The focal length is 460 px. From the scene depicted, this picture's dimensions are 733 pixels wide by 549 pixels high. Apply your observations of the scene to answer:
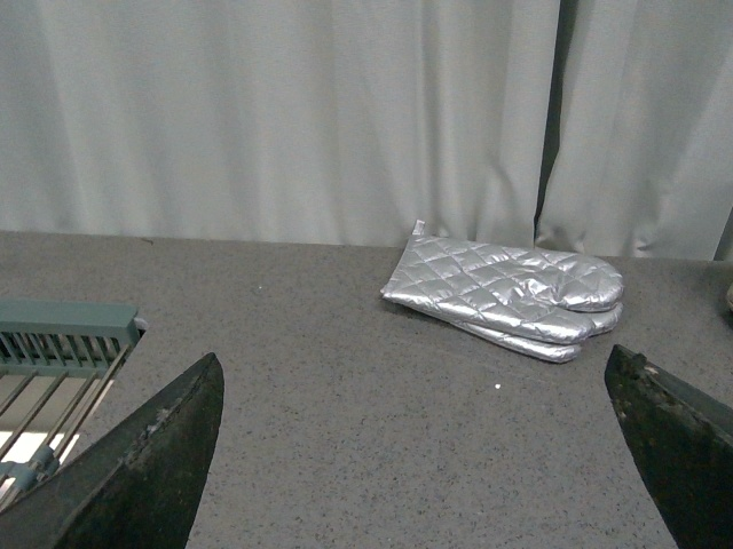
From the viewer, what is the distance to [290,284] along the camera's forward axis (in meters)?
0.570

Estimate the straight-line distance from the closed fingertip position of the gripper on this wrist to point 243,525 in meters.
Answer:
0.288

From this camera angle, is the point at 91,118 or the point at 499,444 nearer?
the point at 499,444

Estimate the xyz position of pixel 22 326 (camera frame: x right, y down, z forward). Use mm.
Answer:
(-369, 49, 485)

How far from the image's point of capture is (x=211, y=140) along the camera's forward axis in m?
0.582

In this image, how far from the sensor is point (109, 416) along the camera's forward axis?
40.3 centimetres

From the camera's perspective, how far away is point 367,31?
502 millimetres

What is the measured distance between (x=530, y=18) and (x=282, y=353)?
1.436 feet

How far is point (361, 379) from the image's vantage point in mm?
444

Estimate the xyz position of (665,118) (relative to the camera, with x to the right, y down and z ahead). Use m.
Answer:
(0.365, -0.199, 0.552)

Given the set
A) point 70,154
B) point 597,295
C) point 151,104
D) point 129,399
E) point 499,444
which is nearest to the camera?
point 499,444

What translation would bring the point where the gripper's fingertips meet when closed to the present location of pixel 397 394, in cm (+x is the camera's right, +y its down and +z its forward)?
(1.9, 8.7, 32.7)

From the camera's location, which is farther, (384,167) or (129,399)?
(384,167)

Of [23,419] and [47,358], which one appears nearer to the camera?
[23,419]

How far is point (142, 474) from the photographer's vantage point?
6.9cm

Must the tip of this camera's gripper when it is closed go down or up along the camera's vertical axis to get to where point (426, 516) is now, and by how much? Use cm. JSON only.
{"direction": "down", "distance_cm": 15.4}

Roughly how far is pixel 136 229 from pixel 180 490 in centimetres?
66.4

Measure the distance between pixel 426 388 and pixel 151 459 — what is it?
0.383 meters

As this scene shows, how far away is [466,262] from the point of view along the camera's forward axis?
55.3 centimetres

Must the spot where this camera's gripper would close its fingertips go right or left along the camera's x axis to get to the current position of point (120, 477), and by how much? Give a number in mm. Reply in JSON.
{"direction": "left", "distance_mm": 45}

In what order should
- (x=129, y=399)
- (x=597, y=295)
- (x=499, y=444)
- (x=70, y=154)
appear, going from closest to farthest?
(x=499, y=444), (x=129, y=399), (x=597, y=295), (x=70, y=154)

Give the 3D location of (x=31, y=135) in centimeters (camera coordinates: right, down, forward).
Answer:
(-43.6, -19.0, 58.9)

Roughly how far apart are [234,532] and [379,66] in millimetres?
481

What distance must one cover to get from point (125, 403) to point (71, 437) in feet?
0.191

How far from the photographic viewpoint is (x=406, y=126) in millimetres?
559

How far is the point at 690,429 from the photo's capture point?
7.6cm

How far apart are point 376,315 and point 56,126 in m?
0.476
